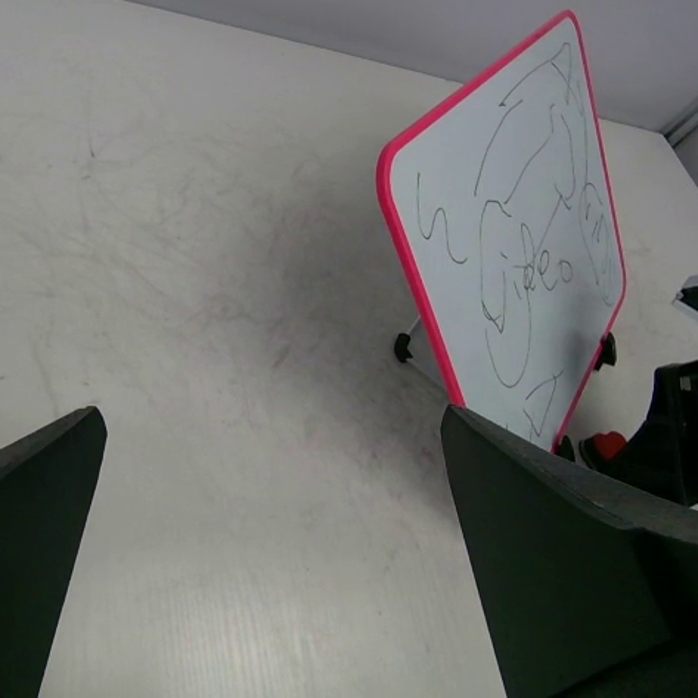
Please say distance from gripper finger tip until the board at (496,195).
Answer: 29.9 cm
